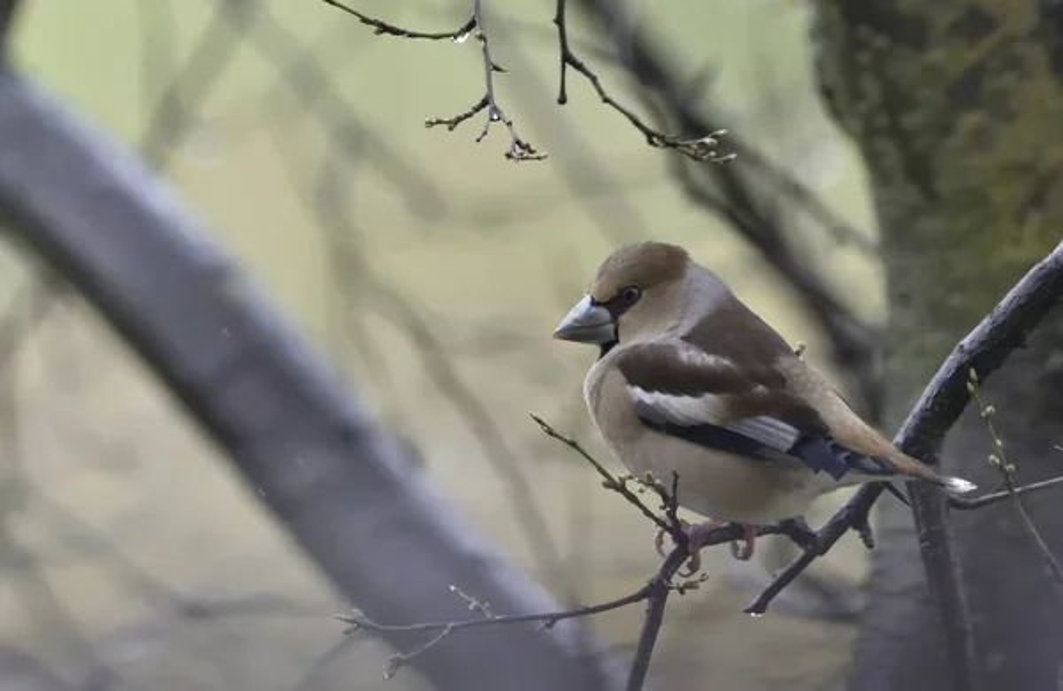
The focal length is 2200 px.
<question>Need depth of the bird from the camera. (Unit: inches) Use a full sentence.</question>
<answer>Looking through the camera, the bird is about 31.4 inches away.</answer>
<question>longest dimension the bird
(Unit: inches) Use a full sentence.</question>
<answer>Based on the photo, the length of the bird is estimated at 6.1 inches.</answer>
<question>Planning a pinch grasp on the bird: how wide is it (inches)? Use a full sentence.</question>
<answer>Measured across, the bird comes to 3.5 inches.</answer>
